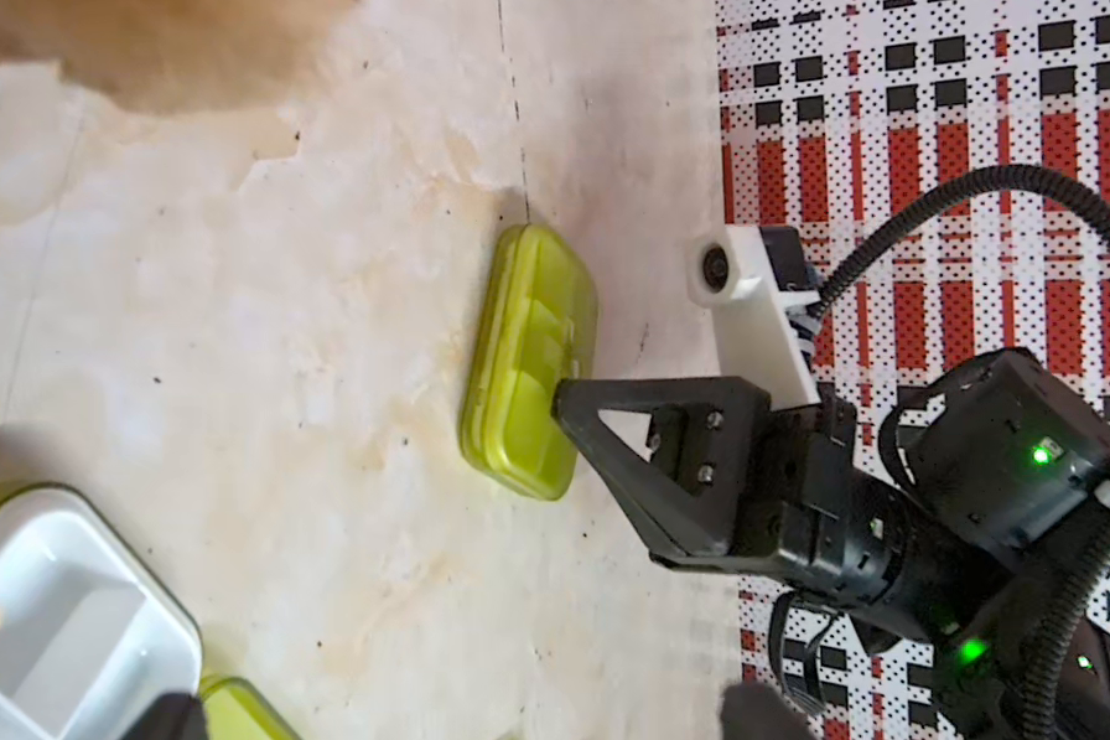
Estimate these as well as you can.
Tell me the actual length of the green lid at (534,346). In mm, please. It's 97 mm long.
